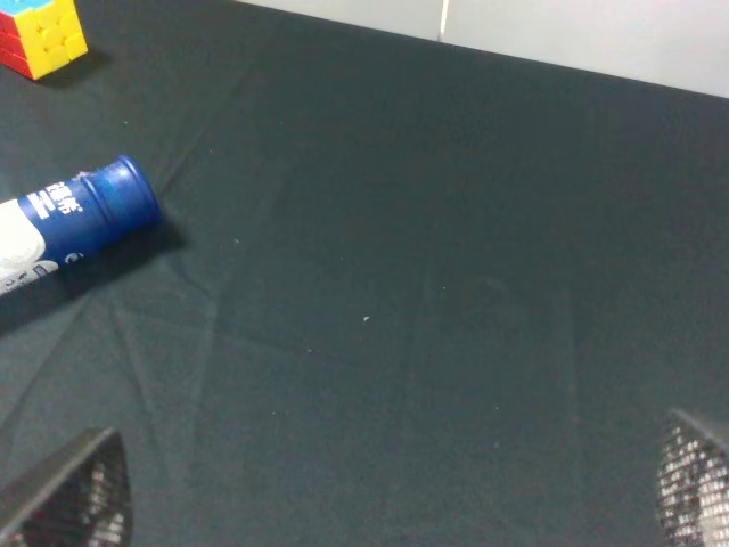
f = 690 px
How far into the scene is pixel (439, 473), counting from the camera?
38.6 centimeters
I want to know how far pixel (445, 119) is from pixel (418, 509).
33.9 centimeters
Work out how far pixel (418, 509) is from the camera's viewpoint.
37.2 centimeters
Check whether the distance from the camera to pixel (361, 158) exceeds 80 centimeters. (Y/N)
N
